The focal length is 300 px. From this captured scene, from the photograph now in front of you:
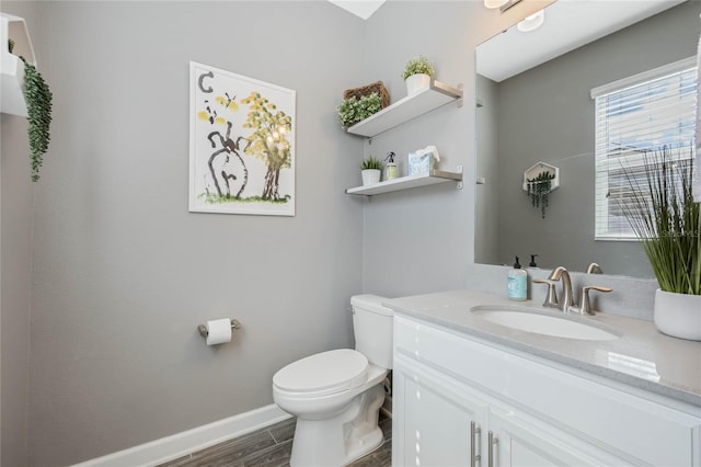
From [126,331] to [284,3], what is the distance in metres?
2.10

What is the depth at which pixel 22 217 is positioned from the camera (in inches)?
47.0

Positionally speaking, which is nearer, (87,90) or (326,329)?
(87,90)

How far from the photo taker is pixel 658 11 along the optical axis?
39.8 inches

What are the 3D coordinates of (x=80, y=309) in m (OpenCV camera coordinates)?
(-1.23, 0.35, 1.39)

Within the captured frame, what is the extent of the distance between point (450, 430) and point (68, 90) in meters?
2.09

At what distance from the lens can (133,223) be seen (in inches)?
59.0

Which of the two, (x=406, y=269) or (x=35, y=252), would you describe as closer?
(x=35, y=252)

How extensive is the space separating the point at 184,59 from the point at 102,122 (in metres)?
0.53

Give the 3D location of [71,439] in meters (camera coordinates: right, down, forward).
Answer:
(-1.26, 0.93, 1.37)

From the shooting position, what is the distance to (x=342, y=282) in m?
2.17

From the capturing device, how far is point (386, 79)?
2.09 metres

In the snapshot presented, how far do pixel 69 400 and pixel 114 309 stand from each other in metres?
0.42

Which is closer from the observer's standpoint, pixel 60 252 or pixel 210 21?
pixel 60 252

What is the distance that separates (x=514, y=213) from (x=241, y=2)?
6.34ft

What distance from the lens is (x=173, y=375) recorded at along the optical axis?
1591 mm

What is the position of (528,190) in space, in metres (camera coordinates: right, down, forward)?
(0.80, -0.19, 1.36)

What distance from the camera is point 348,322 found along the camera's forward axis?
219 centimetres

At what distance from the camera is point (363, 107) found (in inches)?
77.1

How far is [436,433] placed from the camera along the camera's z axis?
3.48 feet

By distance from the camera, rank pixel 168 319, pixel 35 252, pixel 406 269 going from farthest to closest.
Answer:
pixel 406 269, pixel 168 319, pixel 35 252

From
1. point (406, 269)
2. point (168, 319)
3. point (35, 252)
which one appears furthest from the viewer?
point (406, 269)

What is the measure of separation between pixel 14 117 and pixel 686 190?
223 centimetres
